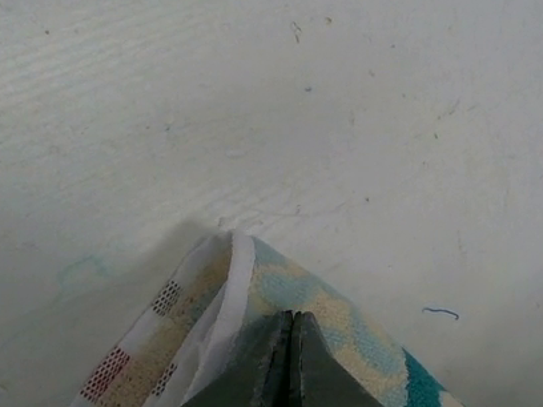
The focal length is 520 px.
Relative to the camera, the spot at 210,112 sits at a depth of 17 cm.
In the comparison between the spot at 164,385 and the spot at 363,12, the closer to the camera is the spot at 164,385.
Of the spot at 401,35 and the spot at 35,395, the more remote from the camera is the spot at 401,35.
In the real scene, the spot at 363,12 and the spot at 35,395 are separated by 17 cm, point to point.
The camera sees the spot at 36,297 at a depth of 15 cm.
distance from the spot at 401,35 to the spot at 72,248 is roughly 15 cm
